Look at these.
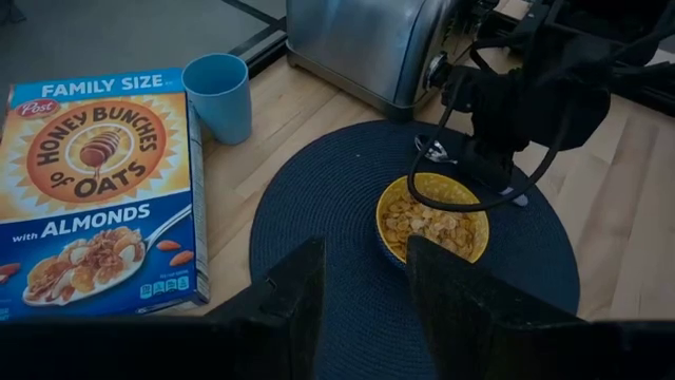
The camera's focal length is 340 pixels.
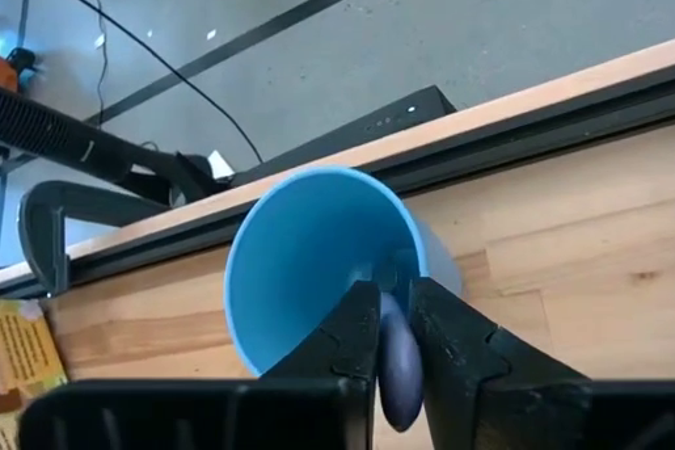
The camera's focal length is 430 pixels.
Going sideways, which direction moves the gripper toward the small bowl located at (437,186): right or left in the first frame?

right

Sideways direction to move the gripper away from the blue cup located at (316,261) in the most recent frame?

right

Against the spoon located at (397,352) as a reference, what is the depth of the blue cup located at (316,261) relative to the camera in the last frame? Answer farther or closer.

farther

